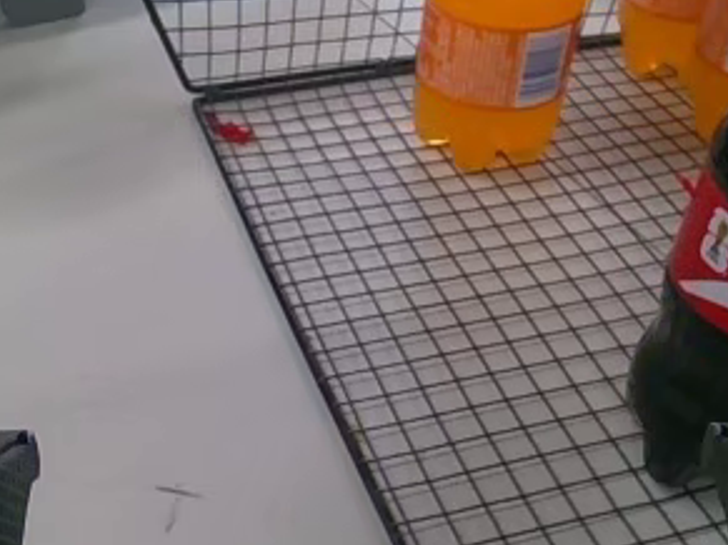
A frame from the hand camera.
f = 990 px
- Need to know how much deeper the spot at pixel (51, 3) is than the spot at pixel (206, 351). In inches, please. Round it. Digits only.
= 7
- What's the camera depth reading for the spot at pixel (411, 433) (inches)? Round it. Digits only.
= 12
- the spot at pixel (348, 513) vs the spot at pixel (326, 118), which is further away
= spot at pixel (326, 118)
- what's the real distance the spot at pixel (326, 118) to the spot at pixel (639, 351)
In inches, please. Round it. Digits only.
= 8
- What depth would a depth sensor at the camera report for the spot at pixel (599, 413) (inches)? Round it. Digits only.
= 13
